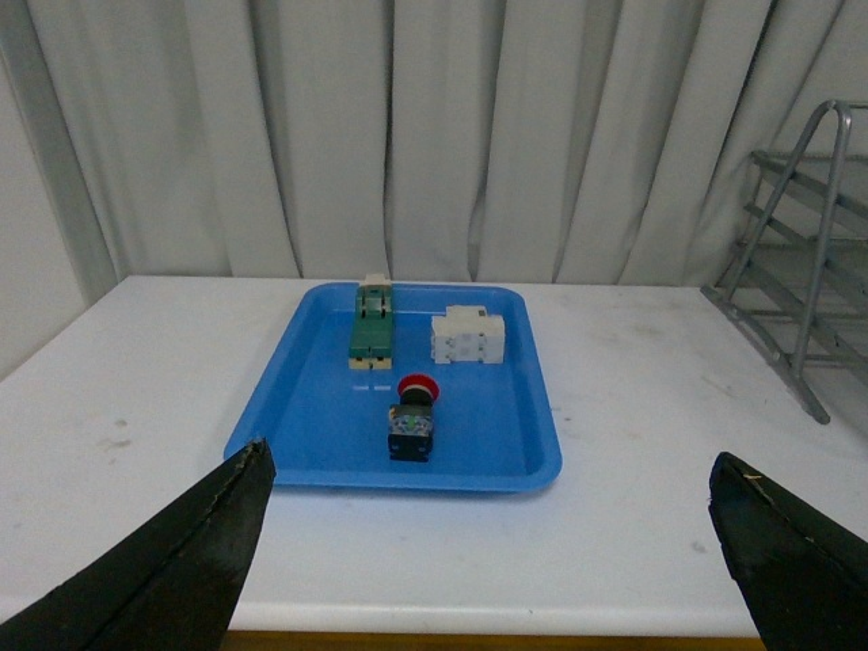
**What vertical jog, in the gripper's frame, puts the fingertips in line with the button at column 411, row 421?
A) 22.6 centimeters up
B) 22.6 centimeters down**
B) 22.6 centimeters down

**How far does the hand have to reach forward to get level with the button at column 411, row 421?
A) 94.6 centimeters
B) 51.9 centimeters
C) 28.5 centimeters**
C) 28.5 centimeters

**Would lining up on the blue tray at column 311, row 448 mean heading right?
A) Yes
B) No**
B) No

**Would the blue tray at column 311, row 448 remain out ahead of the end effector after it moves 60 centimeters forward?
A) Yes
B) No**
B) No

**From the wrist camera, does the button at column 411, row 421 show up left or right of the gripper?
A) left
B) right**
A) left

